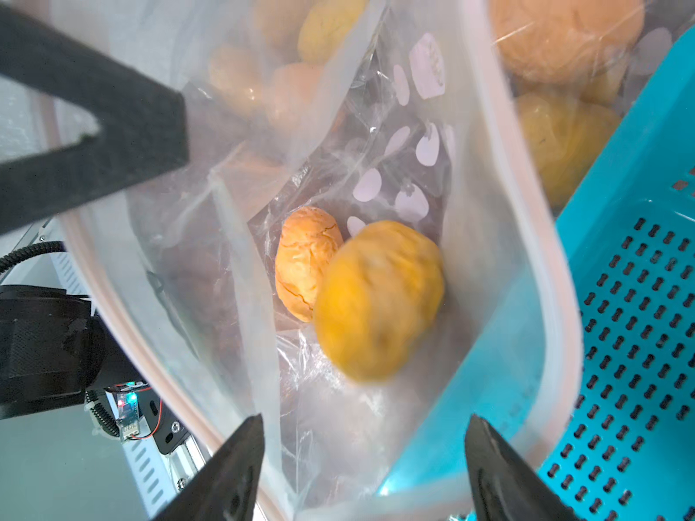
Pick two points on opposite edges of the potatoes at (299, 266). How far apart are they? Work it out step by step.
Actual size ≈ 7.5 cm
Opposite edges: (284, 304), (322, 210)
Apparent size = √((322 − 284)² + (304 − 210)²) = 101 px
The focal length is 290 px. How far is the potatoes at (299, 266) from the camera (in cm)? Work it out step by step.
Distance = focal length × actual size ÷ apparent size = 290 × 7.5 ÷ 101 = 21.5 cm
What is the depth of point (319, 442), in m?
0.25
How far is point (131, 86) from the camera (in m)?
0.06
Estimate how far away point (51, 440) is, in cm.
35.3
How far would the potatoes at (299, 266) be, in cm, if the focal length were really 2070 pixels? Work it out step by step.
Distance = focal length × actual size ÷ apparent size = 2070 × 7.5 ÷ 101 = 153.7 cm
